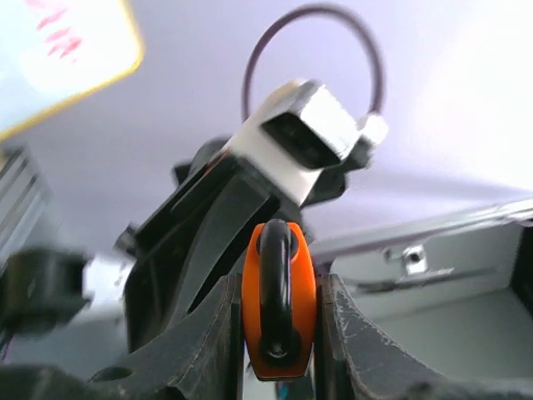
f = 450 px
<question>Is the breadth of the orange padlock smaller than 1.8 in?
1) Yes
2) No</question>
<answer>1) Yes</answer>
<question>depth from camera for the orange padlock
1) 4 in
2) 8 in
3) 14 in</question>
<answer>1) 4 in</answer>
